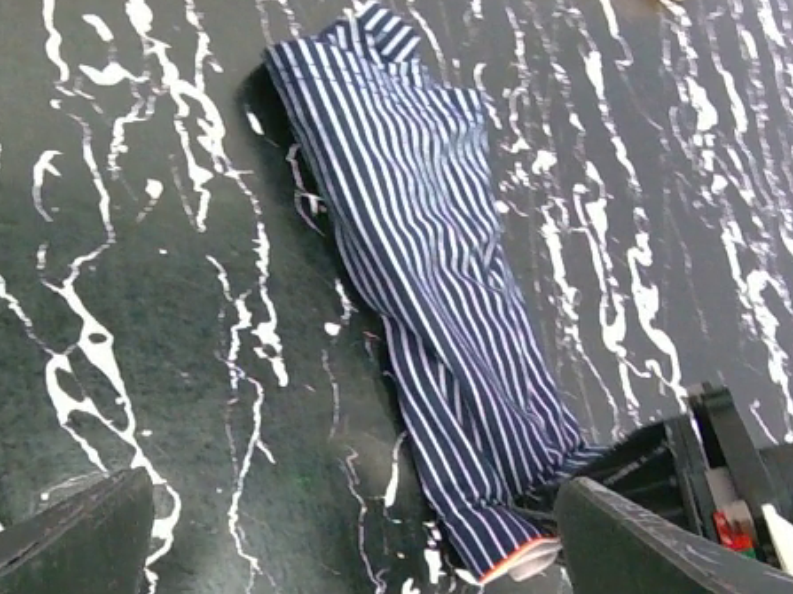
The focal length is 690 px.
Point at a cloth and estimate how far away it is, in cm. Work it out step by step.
Position in the image: (391, 139)
Endpoints: (351, 18), (551, 561)
Size in pixels = √((551 − 351)² + (561 − 18)²) = 579 px
Real size ≈ 26.4 cm
Depth = focal length × real size / size in pixels = 690 × 26.4 / 579 = 31.5 cm
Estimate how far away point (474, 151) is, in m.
0.359
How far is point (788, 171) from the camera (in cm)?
57.5
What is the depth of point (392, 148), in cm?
30.8
